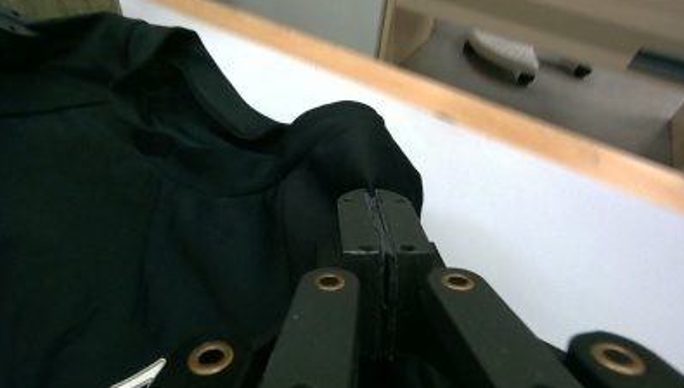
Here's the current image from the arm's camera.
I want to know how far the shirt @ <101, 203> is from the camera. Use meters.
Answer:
about 0.210m
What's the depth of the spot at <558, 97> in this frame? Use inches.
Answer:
about 65.3in
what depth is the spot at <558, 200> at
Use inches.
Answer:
about 12.2in
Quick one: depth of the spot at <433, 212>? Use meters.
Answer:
about 0.288m
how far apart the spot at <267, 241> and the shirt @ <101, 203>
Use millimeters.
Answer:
about 98mm
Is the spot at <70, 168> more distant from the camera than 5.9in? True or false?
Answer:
true
